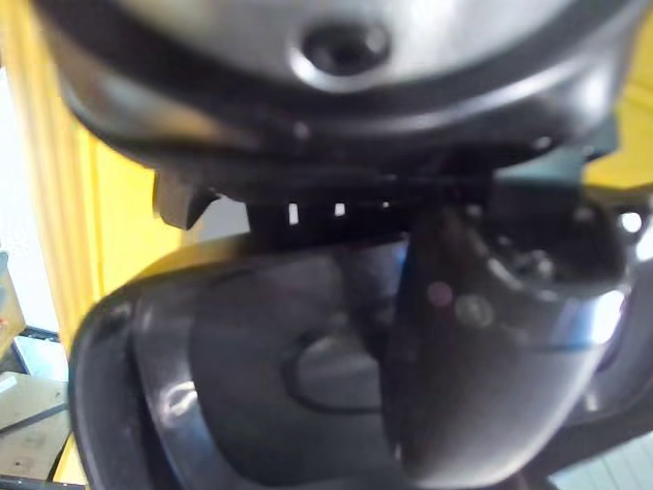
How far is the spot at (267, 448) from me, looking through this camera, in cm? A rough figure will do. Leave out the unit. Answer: 10
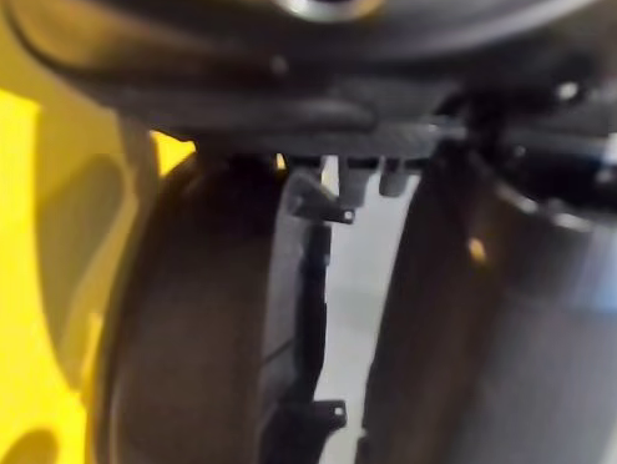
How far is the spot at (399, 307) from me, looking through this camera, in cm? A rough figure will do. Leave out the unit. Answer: 6
